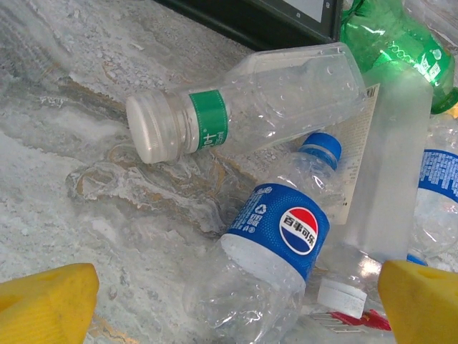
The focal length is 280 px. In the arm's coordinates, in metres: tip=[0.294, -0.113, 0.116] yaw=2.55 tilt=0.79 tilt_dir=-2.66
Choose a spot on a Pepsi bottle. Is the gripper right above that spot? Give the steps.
Pepsi bottle: at (275, 237)
Going straight down, the gripper lands at: (168, 258)
Offset right in the picture ~ 0.044 m
Offset up in the picture ~ 0.013 m
Picture right, in the arm's axes = (cos(yaw), sin(yaw)) = (cos(2.55), sin(2.55)) = (-0.830, 0.558)
Picture up, in the arm's axes = (-sin(yaw), cos(yaw)) = (-0.558, -0.830)
Move = offset right * picture right + offset up * picture up = 0.044 * (-0.830, 0.558) + 0.013 * (-0.558, -0.830) = (-0.044, 0.014) m
Goal = tip + move = (0.294, -0.113) + (-0.044, 0.014) = (0.250, -0.099) m
Distance to move = sqrt((-0.044)**2 + 0.014**2) = 0.046 m
Lined up (within 0.02 m)? 0.046 >= 0.02, so no
